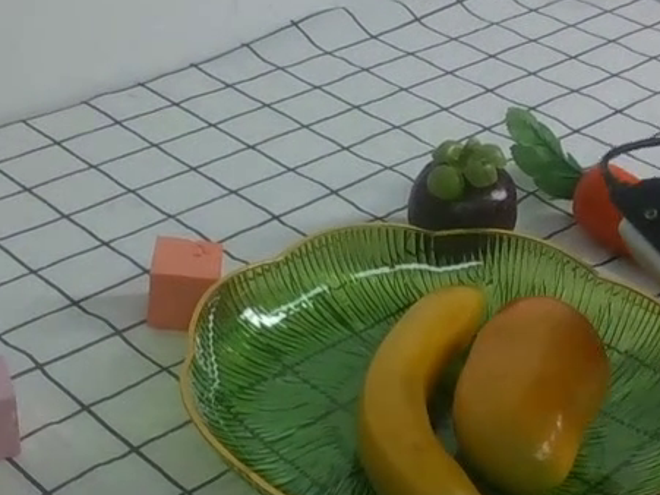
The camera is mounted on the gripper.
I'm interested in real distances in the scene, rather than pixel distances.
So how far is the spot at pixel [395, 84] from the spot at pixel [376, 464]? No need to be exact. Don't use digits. fifty centimetres
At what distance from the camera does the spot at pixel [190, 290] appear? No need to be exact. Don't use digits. sixty-eight centimetres
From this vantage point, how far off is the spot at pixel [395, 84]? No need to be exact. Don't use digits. one hundred two centimetres
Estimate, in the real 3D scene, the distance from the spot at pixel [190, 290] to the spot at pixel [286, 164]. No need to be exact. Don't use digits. twenty-three centimetres
